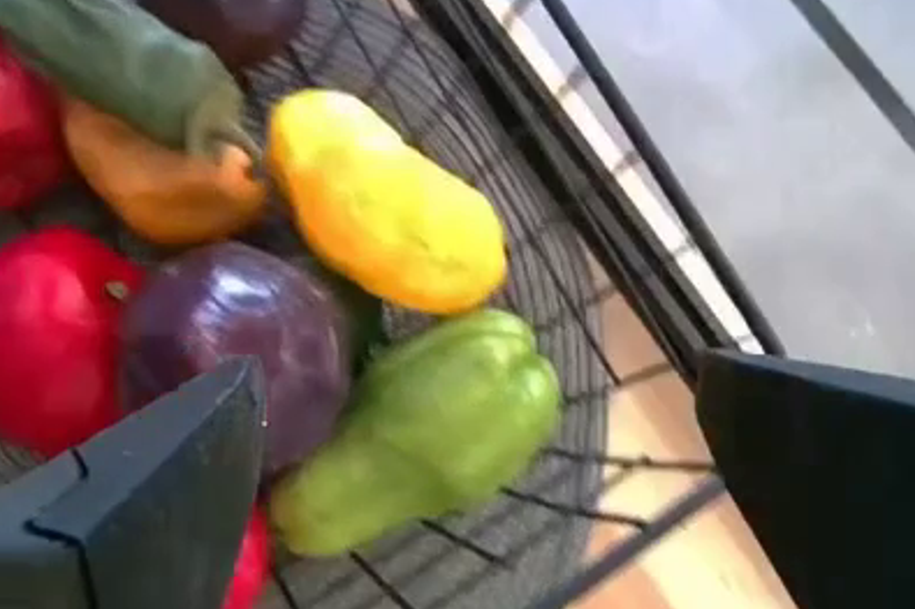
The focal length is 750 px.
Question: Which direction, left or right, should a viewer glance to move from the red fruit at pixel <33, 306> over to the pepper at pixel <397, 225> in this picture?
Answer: Right.

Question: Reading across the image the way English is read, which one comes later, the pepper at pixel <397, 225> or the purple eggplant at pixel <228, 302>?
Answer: The pepper.

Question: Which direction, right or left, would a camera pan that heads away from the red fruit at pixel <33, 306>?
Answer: Right.

